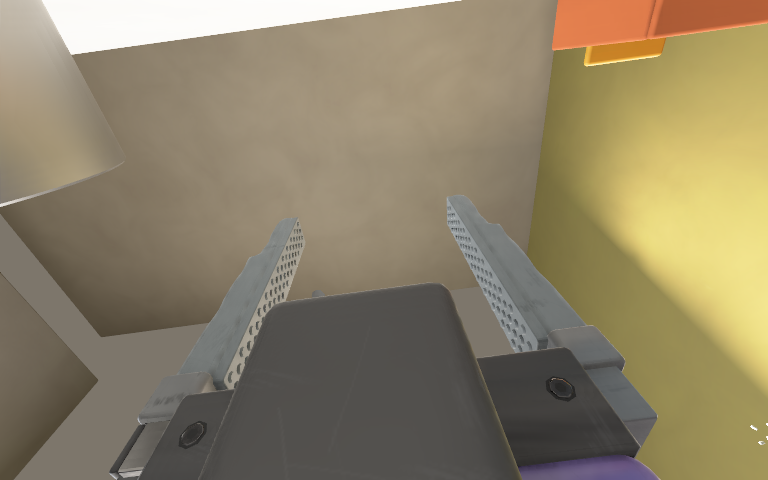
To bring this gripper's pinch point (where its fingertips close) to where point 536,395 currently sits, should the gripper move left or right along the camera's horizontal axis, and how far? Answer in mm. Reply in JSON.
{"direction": "right", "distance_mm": 33}

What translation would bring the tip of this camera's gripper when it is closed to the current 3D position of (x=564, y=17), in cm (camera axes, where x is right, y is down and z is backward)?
(13.7, -15.1, -5.2)

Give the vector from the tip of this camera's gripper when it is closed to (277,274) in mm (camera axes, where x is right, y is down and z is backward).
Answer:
(-38, 25, 44)

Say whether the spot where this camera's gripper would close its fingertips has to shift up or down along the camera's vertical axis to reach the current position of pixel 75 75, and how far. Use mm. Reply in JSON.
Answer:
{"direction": "up", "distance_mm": 55}

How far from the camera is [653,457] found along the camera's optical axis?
3.843ft

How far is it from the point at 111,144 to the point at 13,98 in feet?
0.117

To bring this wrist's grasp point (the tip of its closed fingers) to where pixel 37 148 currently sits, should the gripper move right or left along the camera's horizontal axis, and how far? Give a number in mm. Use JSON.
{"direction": "left", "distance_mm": 111}

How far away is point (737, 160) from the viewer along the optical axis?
77.0 cm

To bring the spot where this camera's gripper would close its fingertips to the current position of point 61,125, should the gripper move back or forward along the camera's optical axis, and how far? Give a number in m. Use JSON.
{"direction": "back", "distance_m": 0.060}

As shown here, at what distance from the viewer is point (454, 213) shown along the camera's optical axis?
5.88 inches

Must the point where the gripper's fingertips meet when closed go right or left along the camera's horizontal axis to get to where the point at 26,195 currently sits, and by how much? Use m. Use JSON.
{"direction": "left", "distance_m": 0.113}

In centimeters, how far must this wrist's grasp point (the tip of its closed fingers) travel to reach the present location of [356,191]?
189.6

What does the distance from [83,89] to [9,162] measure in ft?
0.151

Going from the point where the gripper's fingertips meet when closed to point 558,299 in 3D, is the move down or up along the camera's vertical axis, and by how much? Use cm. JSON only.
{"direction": "down", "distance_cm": 2.8}

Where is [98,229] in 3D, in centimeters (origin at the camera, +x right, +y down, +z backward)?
(-193.4, -7.1, -204.8)

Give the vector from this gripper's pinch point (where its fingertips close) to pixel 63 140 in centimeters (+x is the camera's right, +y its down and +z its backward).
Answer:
(-11.0, -2.5, 5.9)

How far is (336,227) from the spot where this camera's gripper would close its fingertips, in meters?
2.011

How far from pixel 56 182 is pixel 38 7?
0.065 m

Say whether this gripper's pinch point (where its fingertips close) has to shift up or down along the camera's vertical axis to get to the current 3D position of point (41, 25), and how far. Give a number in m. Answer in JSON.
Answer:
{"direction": "up", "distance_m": 0.066}

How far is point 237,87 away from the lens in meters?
1.691
